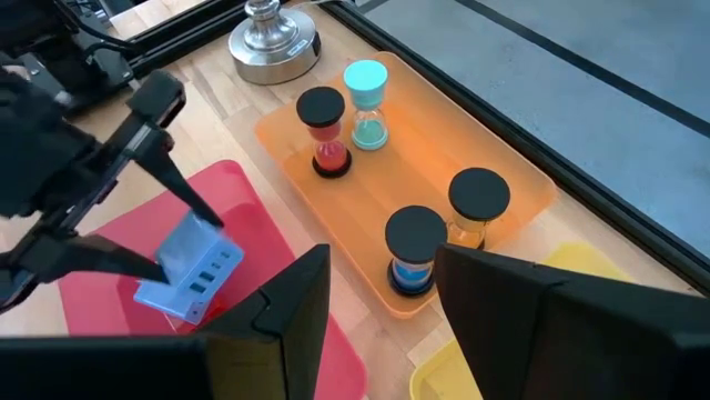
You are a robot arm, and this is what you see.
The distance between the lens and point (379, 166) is 42.4 centimeters.
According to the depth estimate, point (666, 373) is 3.6 centimeters from the camera.
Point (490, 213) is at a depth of 27.4 centimeters.
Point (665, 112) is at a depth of 142.9 centimeters.
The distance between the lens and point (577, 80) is 155.4 centimeters.
